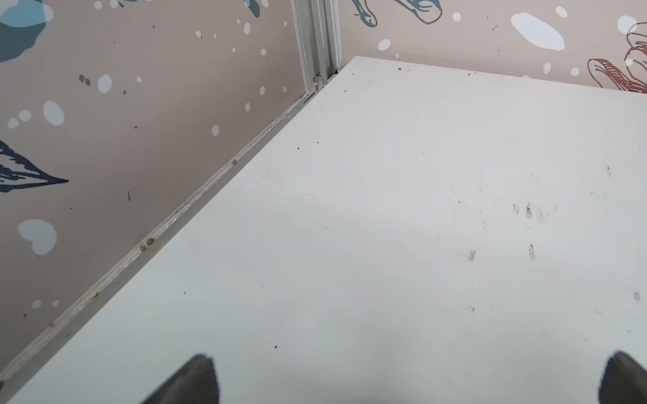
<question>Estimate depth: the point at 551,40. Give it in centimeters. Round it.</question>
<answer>Roughly 39 cm</answer>
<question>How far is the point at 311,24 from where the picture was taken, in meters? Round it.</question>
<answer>Roughly 0.50 m</answer>
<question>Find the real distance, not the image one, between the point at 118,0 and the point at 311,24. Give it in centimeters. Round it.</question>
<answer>Roughly 24 cm</answer>
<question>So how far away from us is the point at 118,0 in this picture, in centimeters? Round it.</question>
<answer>Roughly 31 cm</answer>
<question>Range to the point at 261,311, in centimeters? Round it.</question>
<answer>Roughly 26 cm</answer>
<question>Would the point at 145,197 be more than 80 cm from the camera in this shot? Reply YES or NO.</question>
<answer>NO</answer>
